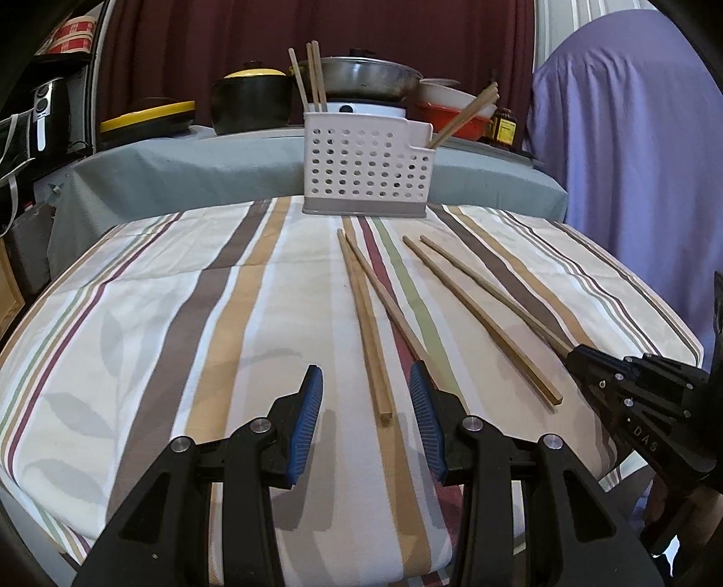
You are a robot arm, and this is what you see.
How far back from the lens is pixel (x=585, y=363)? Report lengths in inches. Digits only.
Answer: 5.9
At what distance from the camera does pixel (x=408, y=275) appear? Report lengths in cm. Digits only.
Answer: 25.3
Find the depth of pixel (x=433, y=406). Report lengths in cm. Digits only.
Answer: 8.6
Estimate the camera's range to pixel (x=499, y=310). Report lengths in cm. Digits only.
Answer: 21.9
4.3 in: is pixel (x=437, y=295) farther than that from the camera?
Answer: yes
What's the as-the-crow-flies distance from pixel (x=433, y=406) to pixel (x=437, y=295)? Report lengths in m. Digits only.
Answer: 0.155
